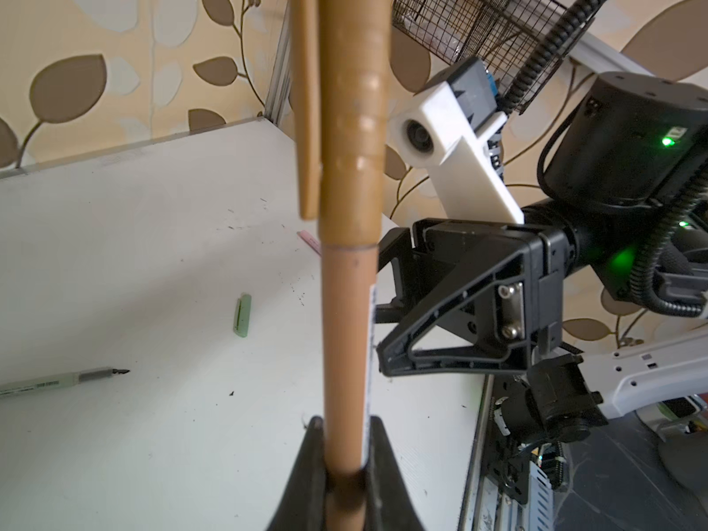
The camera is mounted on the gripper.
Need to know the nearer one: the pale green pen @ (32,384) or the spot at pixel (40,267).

the pale green pen @ (32,384)

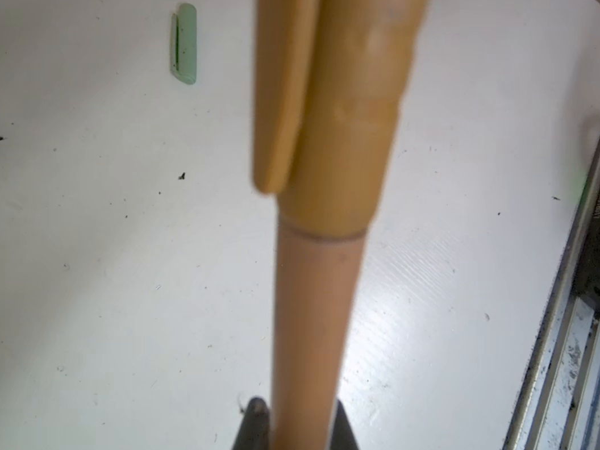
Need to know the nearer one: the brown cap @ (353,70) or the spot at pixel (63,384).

the brown cap @ (353,70)

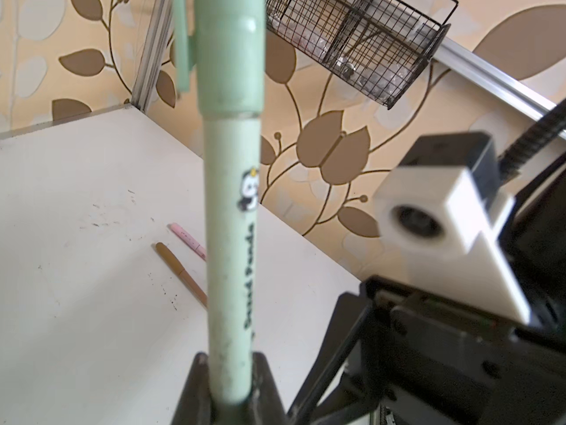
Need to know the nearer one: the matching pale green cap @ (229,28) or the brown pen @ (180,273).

the matching pale green cap

